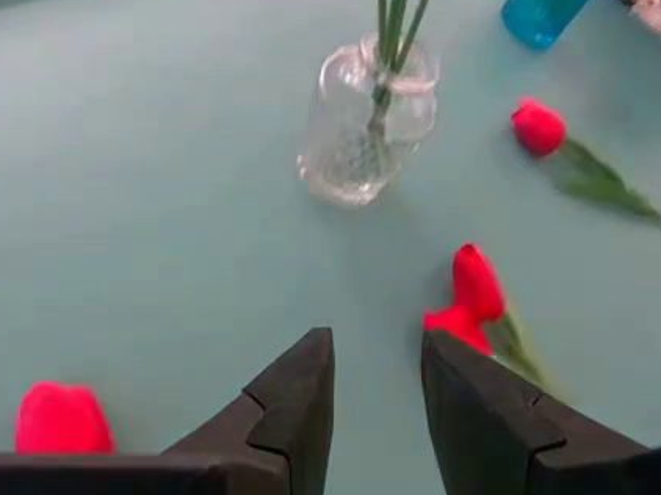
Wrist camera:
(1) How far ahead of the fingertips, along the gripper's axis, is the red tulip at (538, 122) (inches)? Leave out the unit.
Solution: 12.3
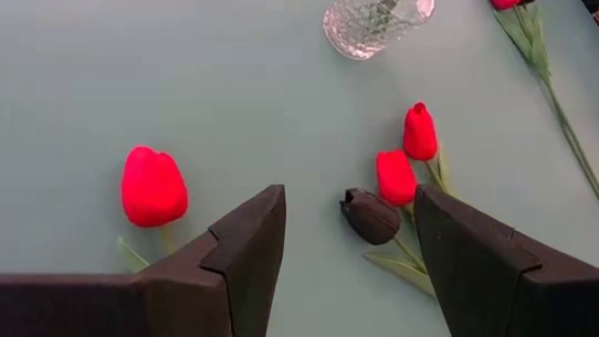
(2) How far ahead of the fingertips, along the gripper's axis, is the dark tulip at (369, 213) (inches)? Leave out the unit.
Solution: 5.0
